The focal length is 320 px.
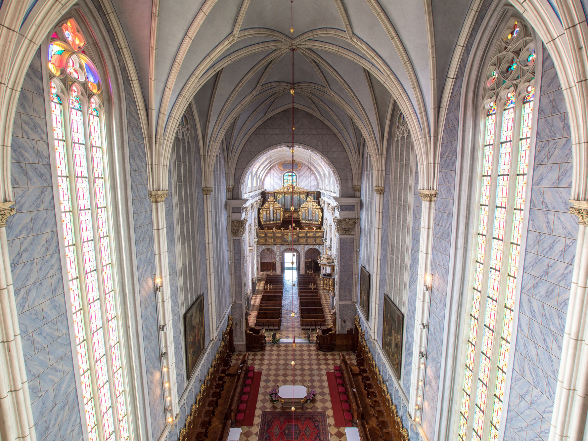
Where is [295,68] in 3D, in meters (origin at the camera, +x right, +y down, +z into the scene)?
(0.06, -7.45, 15.60)

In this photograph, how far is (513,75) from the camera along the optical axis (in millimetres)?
6487

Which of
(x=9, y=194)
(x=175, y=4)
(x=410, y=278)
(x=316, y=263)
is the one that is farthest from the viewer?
(x=316, y=263)

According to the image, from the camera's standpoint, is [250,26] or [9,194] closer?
[9,194]

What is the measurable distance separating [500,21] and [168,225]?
33.7 ft

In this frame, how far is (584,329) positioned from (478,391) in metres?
4.11

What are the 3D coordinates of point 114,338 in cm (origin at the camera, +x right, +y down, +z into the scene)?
(-443, 292, 786)

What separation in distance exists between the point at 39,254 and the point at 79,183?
1891mm

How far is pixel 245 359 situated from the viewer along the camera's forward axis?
1853 cm

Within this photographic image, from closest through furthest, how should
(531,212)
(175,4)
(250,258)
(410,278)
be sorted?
(531,212), (175,4), (410,278), (250,258)

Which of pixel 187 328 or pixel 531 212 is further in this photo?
pixel 187 328

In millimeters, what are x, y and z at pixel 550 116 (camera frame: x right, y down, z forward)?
(4482, -1812, 5596)

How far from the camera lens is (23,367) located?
15.8ft

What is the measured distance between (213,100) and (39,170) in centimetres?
918

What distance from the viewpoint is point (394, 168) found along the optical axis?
14.0m

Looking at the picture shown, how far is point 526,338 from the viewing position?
241 inches

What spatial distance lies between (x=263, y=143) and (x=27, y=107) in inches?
614

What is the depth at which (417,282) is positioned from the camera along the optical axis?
10.9 m

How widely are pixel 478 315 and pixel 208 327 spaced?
12129 mm

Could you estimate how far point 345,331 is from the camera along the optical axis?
71.3 feet

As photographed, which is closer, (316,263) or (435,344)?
(435,344)

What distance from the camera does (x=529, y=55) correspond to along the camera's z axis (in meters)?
6.16

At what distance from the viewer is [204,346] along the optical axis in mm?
14489
